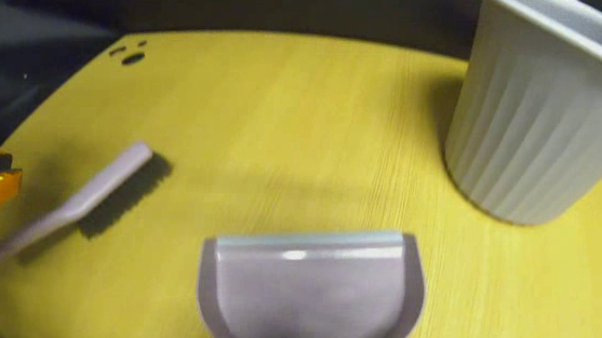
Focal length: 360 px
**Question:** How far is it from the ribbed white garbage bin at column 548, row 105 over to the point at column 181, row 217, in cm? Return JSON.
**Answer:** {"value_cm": 27.9}

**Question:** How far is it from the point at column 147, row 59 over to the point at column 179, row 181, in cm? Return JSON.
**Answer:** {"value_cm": 30.7}

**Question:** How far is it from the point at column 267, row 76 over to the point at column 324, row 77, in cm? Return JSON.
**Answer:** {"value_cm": 6.8}

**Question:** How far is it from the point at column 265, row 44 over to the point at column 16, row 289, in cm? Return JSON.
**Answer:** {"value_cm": 46.2}

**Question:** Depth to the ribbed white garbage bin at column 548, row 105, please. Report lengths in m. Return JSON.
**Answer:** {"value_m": 0.160}

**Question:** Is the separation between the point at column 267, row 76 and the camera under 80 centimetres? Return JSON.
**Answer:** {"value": true}

